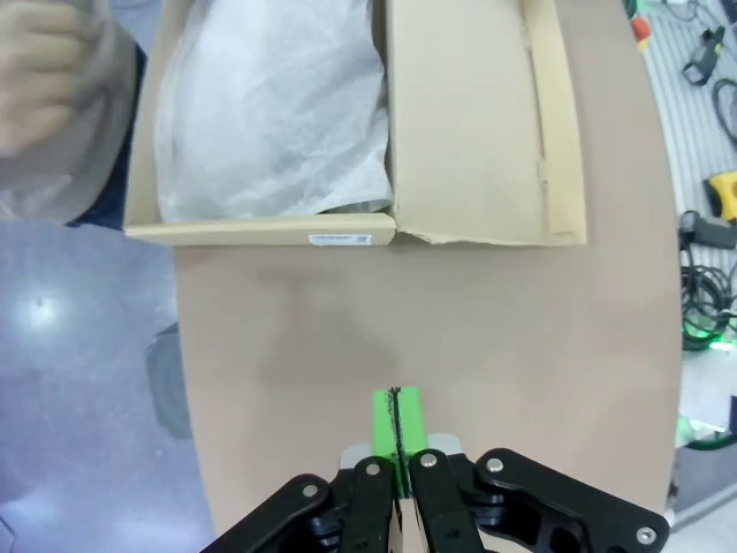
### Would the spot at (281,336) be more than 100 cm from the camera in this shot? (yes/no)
No

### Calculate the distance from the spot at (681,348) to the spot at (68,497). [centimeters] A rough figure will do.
211 cm

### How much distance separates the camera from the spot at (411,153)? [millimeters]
301 mm

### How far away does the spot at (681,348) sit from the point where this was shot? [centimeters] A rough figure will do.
44 cm

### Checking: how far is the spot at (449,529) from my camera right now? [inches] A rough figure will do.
3 in

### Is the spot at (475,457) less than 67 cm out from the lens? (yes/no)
Yes

